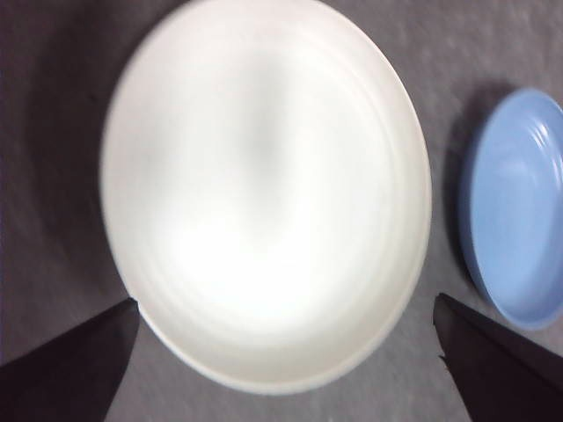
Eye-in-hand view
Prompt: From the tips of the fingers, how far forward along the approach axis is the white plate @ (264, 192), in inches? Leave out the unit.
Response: 4.5

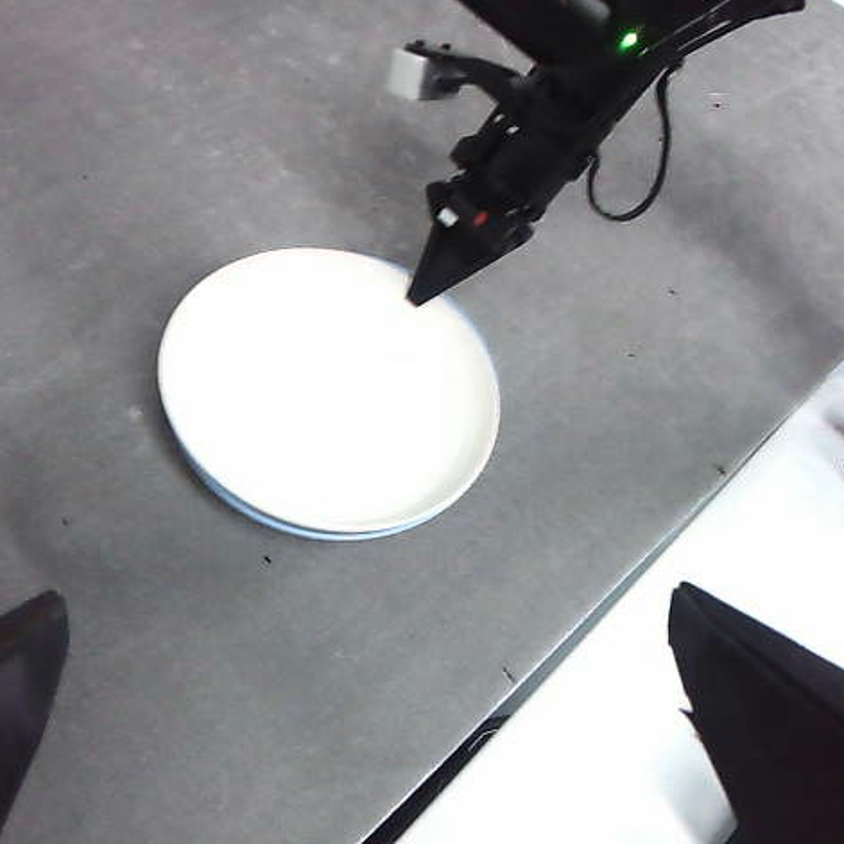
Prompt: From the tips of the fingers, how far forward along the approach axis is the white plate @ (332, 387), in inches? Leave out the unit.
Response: 16.1

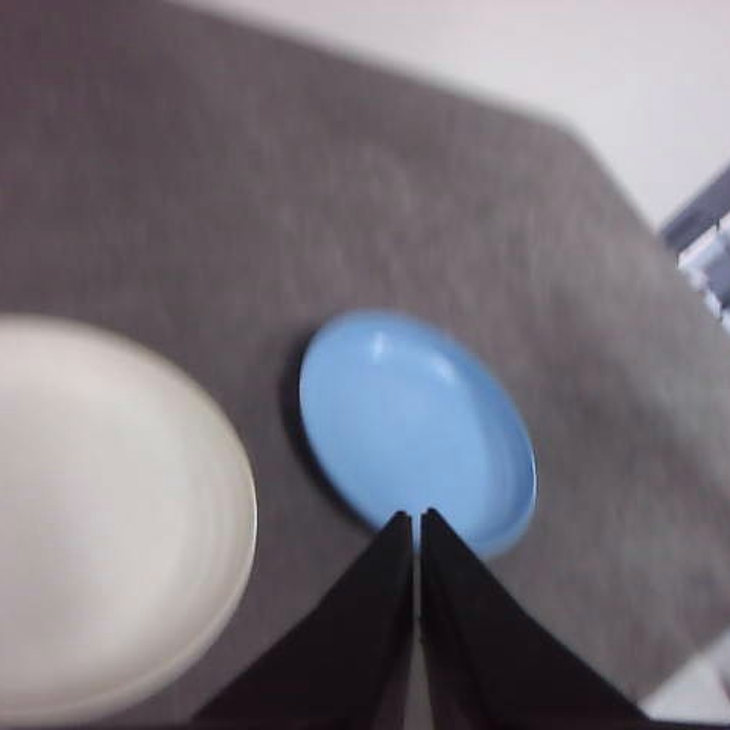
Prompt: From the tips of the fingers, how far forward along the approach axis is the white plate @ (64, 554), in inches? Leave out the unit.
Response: 6.8

